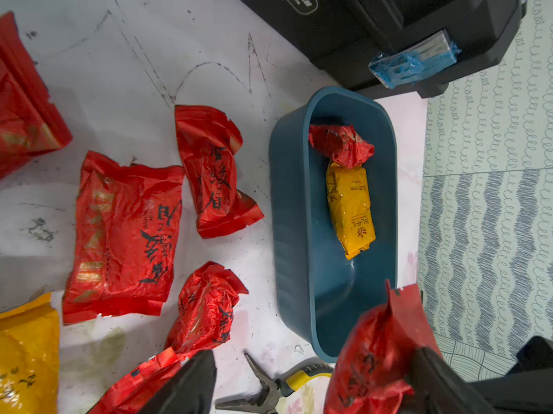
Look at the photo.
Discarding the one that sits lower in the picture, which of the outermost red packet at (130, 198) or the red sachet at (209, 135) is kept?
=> The red sachet.
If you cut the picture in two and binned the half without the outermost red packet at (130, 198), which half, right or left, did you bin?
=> Right.
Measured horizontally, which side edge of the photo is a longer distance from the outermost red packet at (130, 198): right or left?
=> Right.
